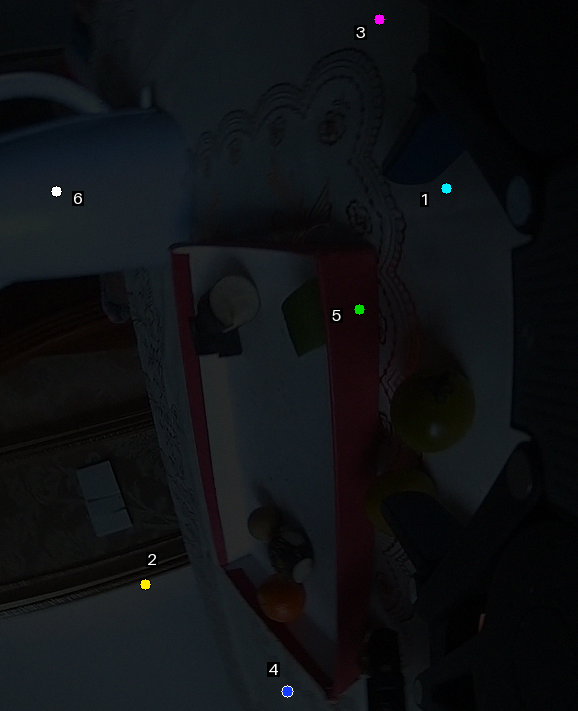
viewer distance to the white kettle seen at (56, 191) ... 13.0 inches
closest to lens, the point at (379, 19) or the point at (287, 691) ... the point at (379, 19)
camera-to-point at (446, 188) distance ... 6.3 inches
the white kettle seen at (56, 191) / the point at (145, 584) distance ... 36.0 inches
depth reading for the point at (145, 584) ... 37.3 inches
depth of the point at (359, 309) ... 8.1 inches
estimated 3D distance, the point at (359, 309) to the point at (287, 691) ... 21.0 inches
